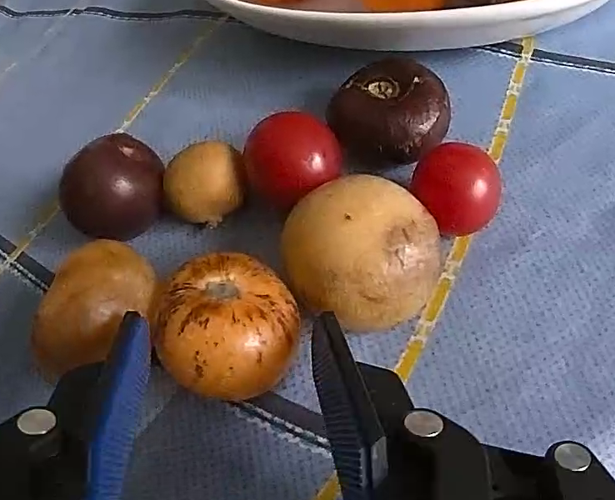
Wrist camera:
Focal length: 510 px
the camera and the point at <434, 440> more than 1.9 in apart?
yep
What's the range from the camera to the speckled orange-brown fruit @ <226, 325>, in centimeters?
11.6 cm
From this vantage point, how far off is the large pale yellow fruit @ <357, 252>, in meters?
0.125 m
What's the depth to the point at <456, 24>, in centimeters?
15.5 cm
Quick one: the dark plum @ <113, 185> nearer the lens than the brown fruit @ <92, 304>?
nope
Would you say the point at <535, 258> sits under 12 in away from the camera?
yep
